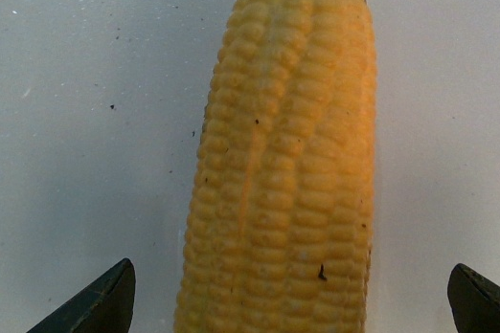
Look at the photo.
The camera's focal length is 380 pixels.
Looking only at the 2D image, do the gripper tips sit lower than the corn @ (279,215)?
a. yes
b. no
a. yes
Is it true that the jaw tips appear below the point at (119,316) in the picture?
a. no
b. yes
a. no
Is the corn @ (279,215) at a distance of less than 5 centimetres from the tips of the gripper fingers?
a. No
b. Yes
b. Yes
